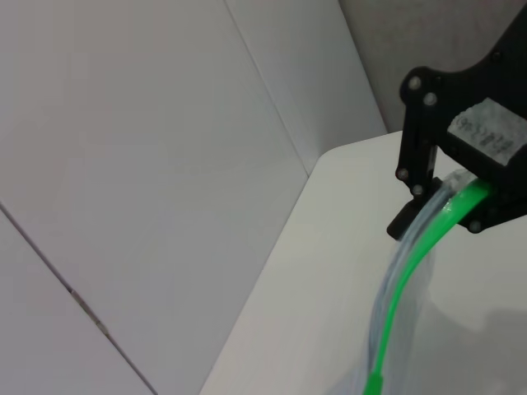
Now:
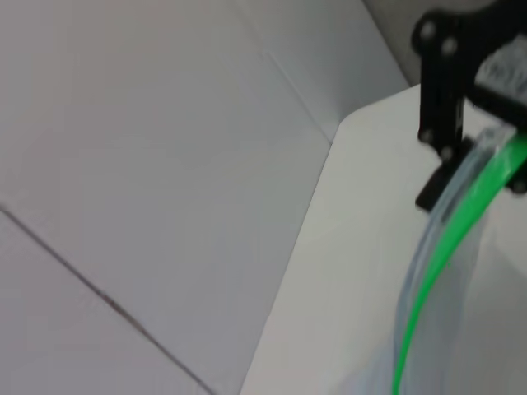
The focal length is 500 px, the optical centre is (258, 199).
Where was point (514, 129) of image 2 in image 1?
[475, 175]
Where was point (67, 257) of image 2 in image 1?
[46, 251]
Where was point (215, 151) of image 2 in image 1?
[199, 169]
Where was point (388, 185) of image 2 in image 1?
[358, 221]
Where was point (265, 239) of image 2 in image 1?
[237, 259]
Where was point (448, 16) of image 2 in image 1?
[431, 74]
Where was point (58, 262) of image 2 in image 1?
[36, 256]
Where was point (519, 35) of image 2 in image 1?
[487, 99]
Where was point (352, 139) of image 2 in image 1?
[329, 174]
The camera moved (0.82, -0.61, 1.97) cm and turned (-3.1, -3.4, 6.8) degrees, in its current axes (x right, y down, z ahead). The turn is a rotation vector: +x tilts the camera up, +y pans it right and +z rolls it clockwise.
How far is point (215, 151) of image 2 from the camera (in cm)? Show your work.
Same point in image 1: (199, 169)
Lens distortion: small
With the camera's turn undone = (199, 169) rotated by (3.1, 3.4, -6.8) degrees = (224, 147)
Parallax in x = 224 − 215 = 9 px, too small to triangulate
Estimated depth ≈ 50.7 cm
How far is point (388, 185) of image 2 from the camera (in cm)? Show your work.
Same point in image 1: (358, 221)
Lens distortion: small
With the camera's turn undone = (358, 221) rotated by (3.1, 3.4, -6.8) degrees = (389, 180)
Parallax in y = 180 − 185 = -5 px, too small to triangulate
Estimated depth ≈ 55.3 cm
